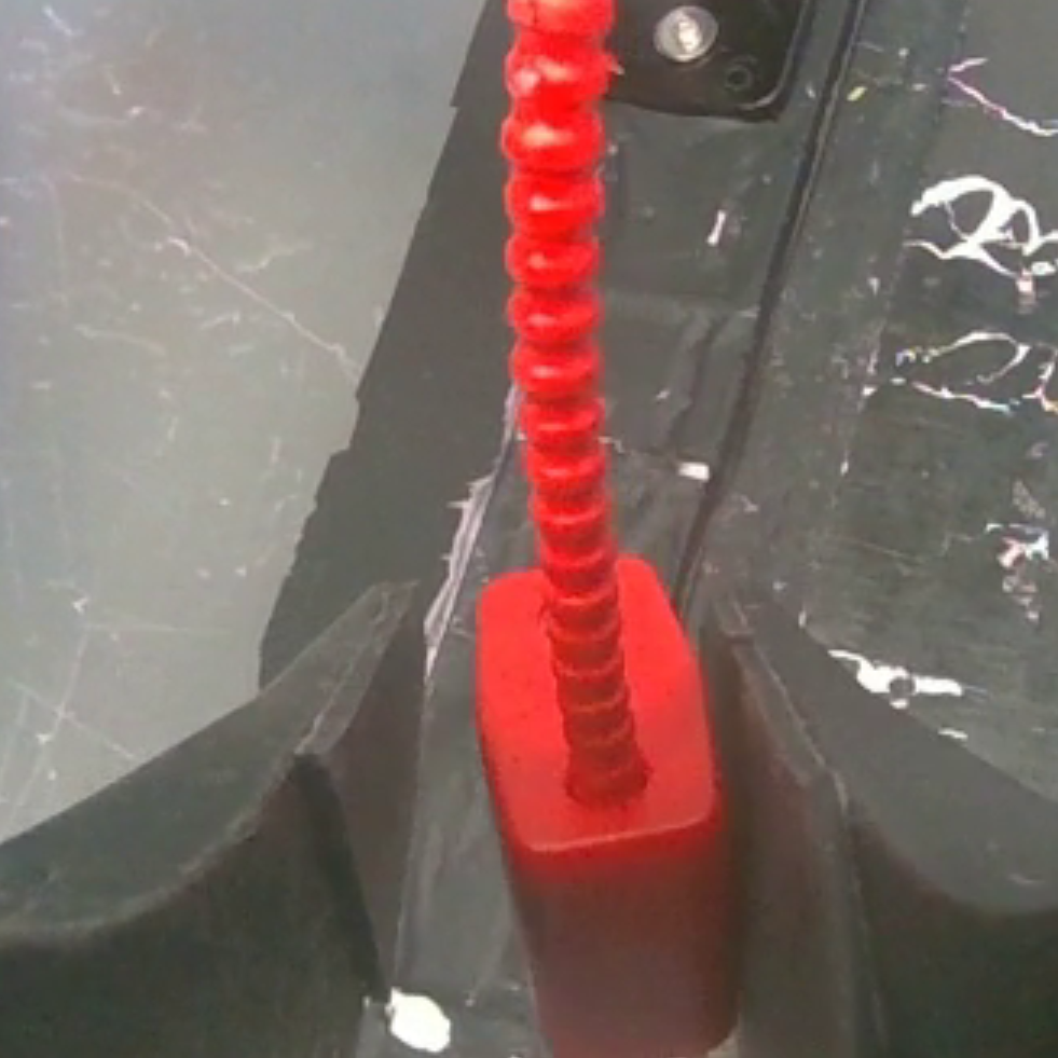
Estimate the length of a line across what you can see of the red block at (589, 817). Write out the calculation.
Real size ~ 1.8 cm
Opposite edges: (502, 835), (721, 792)
Size in the image = sqrt((721 - 502)**2 + (835 - 792)**2) = 223 px
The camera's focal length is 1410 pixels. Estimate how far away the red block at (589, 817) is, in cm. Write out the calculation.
Distance from the camera = focal length * real size / size in the image = 1410 * 1.8 / 223 = 11.4 cm
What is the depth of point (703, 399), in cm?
41.2
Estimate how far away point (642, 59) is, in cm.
45.0
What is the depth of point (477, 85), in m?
0.470
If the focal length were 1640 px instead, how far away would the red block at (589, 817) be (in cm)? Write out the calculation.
Distance from the camera = focal length * real size / size in the image = 1640 * 1.8 / 223 = 13.2 cm
